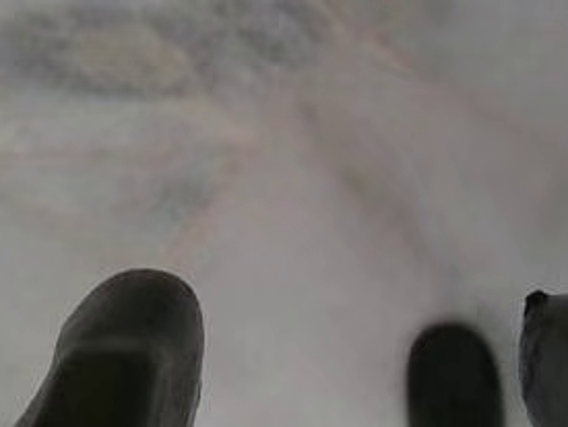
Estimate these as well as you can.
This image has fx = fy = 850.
[request] Please compare the surface at 151,135 and the surface at 193,308 and say which is nearer to the camera.
[reply] The surface at 193,308
[request] For this image, determine the depth of the surface at 34,23. Roughly is fine.
[reply] About 68 centimetres
[request] What's the distance from my viewpoint to the surface at 515,100? Roughly is fine.
[reply] About 64 centimetres
[request] Checking: how far is the surface at 385,269 from my camera right now? Roughly is fine.
[reply] About 64 centimetres
[request] Depth of the surface at 374,380 from the viewer? Roughly is fine.
[reply] About 63 centimetres
[request] Where along the depth axis is the surface at 273,227, counting from the camera? Roughly is fine.
[reply] About 65 centimetres
